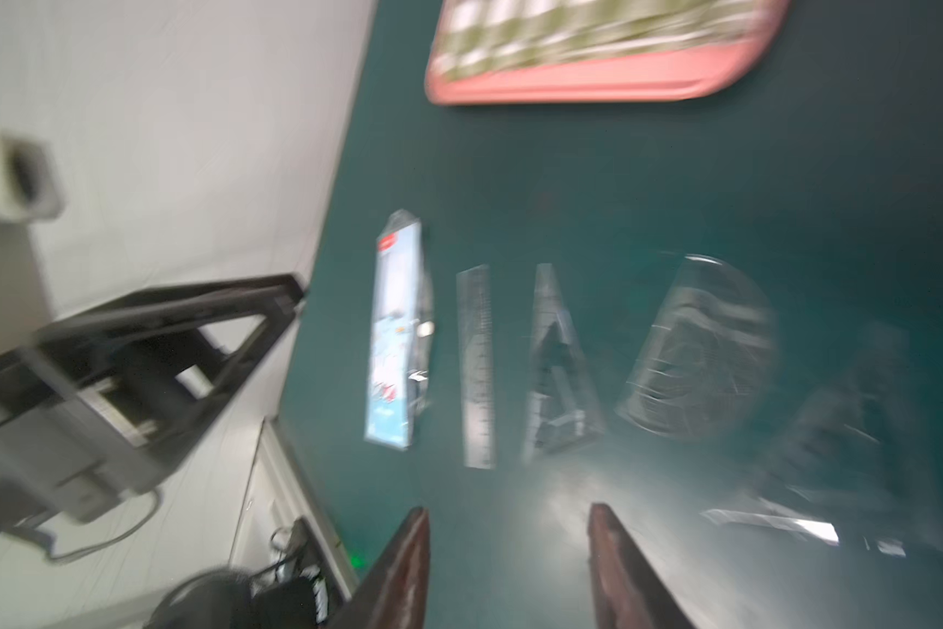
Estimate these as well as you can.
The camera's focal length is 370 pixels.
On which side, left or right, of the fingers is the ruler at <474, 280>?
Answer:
Left.
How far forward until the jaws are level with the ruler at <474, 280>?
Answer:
About 24.9 centimeters.
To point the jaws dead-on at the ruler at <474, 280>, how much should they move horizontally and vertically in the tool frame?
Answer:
2.8 centimeters to the left, 3.1 centimeters down.
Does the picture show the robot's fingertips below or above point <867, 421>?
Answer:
Below.
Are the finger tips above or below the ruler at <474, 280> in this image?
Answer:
Below.
